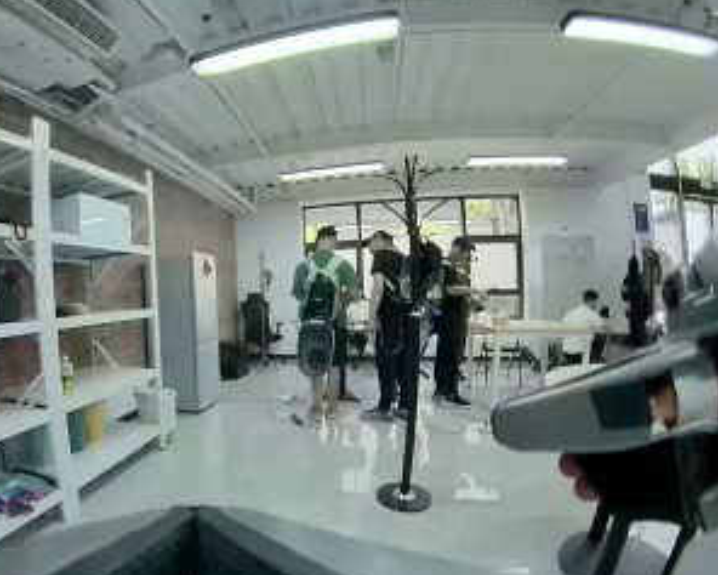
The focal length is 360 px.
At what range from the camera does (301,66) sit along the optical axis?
2.718 metres

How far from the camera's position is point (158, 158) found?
2.947 meters

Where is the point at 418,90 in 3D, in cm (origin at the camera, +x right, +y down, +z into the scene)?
(61.1, -172.5, 334.6)

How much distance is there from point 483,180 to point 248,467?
17.875 ft

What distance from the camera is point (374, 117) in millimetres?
3805

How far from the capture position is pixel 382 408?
314.0 cm

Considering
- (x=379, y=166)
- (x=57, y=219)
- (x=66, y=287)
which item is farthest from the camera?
(x=379, y=166)

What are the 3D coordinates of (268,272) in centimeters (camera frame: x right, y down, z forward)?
(-119.5, -21.3, 492.6)

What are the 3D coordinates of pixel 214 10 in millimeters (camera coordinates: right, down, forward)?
(-689, -1690, 1872)

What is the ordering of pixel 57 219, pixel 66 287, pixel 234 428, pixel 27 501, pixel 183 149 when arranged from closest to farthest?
pixel 27 501
pixel 57 219
pixel 66 287
pixel 234 428
pixel 183 149

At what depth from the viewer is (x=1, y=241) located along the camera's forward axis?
1024 millimetres

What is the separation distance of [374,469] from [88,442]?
1.724 m

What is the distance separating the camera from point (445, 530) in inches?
60.01

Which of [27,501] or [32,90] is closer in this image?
[27,501]

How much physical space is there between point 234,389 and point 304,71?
314.6 centimetres

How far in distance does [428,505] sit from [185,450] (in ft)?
5.002

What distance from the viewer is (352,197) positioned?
583.1 cm

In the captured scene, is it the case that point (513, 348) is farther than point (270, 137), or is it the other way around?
point (513, 348)

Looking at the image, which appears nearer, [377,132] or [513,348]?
[377,132]

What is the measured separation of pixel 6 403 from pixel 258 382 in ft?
10.240

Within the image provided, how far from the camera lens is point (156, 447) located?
6.697ft

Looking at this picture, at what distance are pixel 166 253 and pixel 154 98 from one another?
1.555m

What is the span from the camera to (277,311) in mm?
5645
